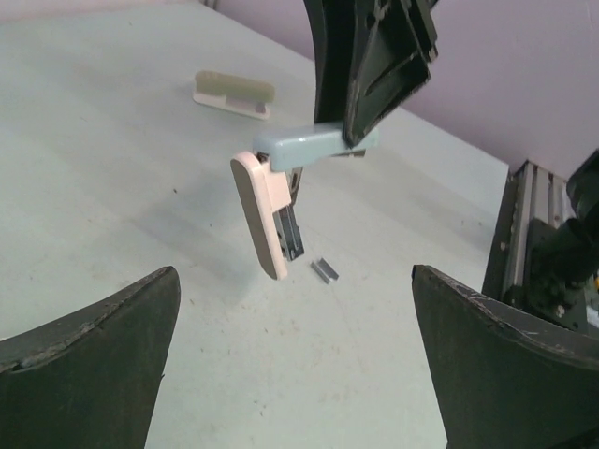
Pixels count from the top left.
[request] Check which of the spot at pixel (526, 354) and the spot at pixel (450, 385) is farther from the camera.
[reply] The spot at pixel (450, 385)
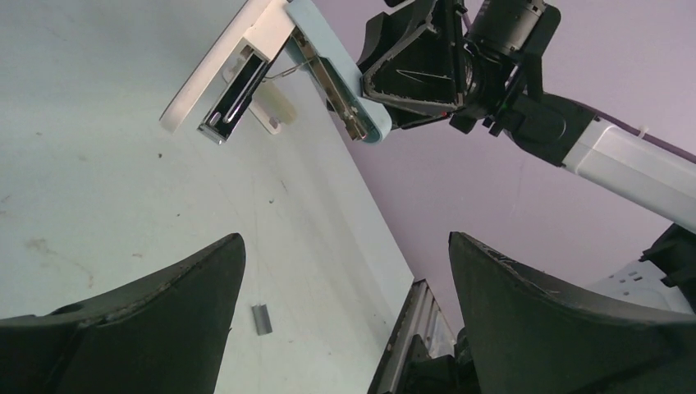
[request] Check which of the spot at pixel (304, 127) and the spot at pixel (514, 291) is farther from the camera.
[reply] The spot at pixel (304, 127)
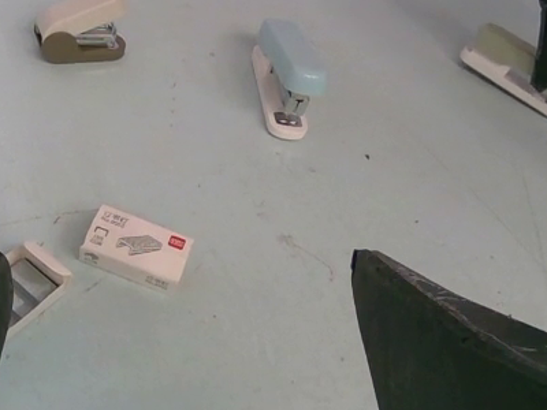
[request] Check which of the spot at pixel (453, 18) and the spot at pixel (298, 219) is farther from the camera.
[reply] The spot at pixel (453, 18)
